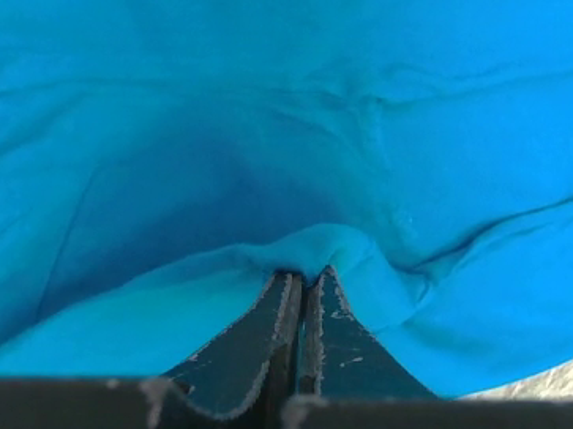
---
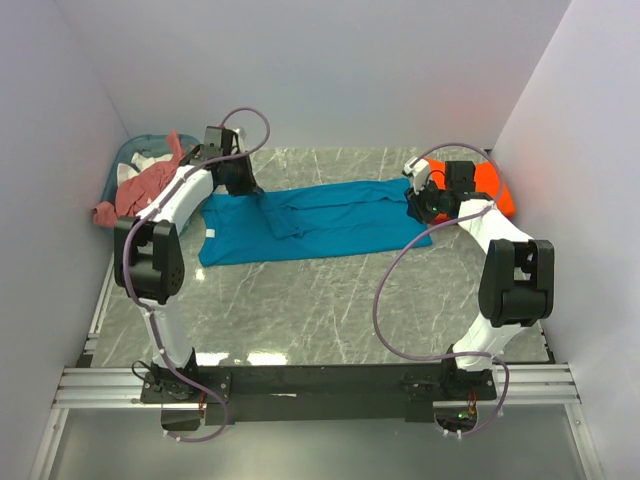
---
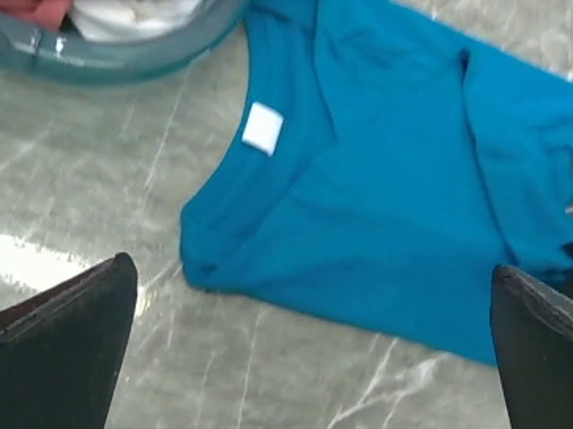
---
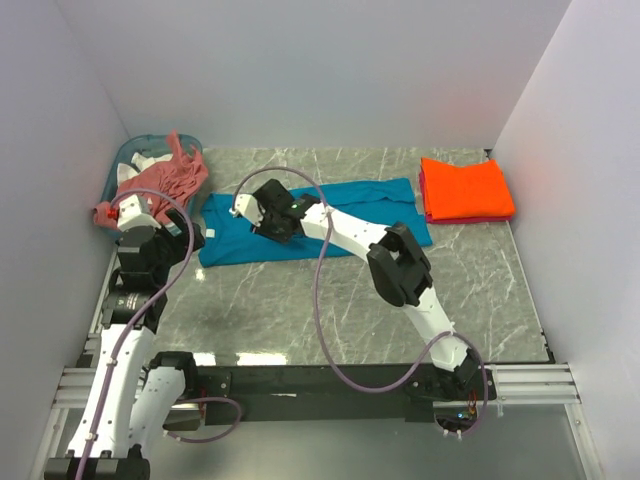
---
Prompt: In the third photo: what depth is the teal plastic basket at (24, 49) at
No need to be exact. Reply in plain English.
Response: Its depth is about 280mm.

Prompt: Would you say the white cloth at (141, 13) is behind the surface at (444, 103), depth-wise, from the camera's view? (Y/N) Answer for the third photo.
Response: N

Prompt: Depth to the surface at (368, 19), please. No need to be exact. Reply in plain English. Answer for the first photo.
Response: It's roughly 255mm from the lens.

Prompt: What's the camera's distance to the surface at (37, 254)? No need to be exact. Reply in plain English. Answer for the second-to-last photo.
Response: Roughly 334mm.

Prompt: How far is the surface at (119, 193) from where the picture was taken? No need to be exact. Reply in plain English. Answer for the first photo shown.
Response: That's 242mm.

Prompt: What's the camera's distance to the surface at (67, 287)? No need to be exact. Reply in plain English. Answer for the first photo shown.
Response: 247mm.

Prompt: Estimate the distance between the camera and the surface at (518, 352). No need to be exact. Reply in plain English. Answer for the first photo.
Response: Close to 342mm.

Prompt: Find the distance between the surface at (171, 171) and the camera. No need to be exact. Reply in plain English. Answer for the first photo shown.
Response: It's 246mm away.

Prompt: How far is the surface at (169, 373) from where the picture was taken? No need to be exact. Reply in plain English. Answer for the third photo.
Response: Roughly 339mm from the viewpoint.

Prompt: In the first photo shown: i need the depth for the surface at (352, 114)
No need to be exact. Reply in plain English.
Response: Looks like 265mm.

